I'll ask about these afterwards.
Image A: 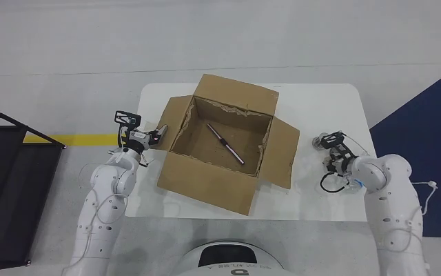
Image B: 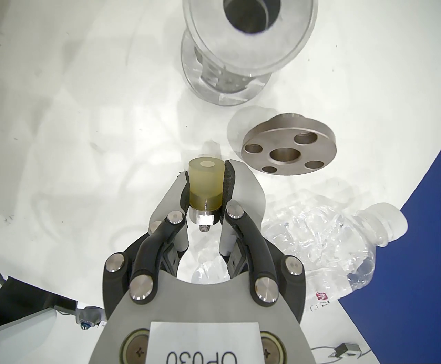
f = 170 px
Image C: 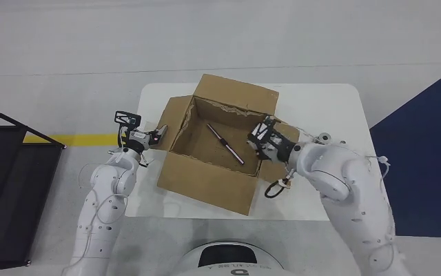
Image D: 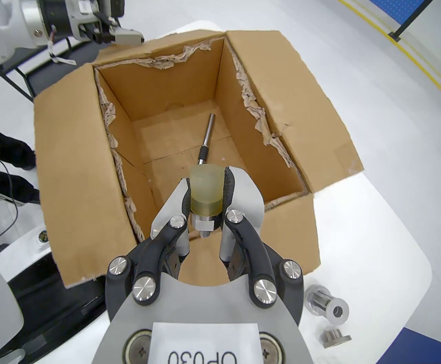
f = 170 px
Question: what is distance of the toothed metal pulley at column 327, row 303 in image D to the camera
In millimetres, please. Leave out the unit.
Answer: 284

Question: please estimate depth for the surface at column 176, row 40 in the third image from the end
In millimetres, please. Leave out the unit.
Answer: 485

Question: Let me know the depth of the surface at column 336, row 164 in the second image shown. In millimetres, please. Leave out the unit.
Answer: 663

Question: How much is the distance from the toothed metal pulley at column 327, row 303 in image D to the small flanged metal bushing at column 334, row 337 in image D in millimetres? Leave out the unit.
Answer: 83

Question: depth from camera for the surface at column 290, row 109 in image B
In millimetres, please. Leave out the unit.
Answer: 583

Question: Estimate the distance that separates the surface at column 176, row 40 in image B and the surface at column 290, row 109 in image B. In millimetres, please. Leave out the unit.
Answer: 439

